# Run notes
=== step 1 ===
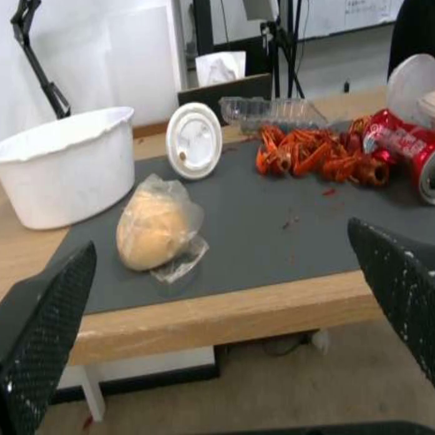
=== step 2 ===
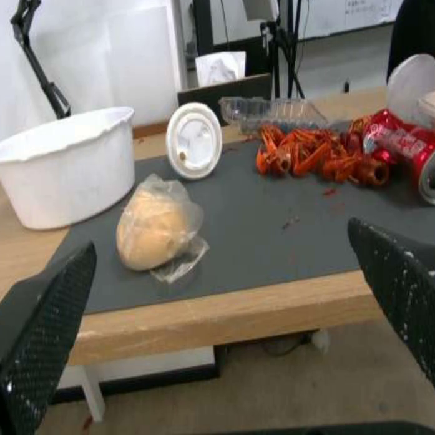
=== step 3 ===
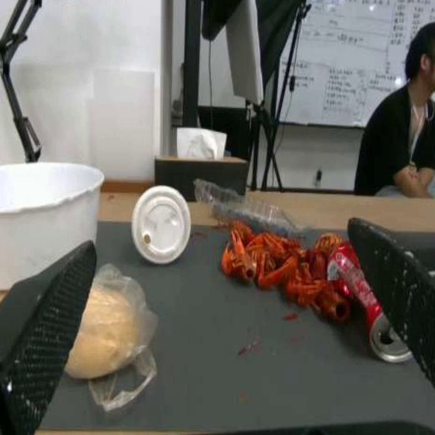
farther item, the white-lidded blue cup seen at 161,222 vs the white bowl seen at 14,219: The white-lidded blue cup
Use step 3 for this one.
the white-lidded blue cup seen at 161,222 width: 9.0 cm
